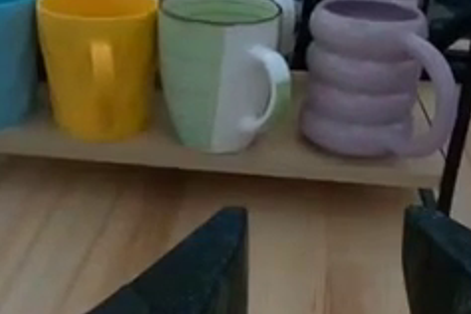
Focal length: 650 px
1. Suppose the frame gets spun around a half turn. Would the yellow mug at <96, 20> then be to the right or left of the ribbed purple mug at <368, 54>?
Right.
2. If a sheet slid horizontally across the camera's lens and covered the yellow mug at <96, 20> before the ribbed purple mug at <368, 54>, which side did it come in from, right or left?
Left.
